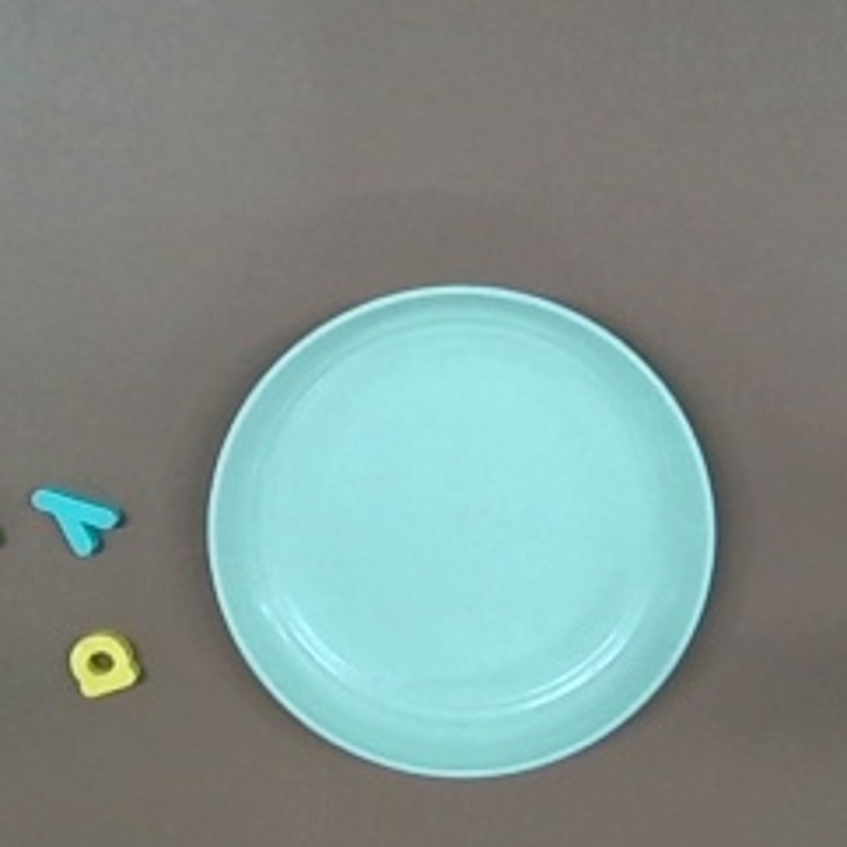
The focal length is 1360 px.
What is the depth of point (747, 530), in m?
0.553
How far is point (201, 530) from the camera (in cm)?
55.9
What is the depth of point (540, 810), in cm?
57.9
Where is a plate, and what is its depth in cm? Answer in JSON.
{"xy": [463, 502], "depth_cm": 54.9}
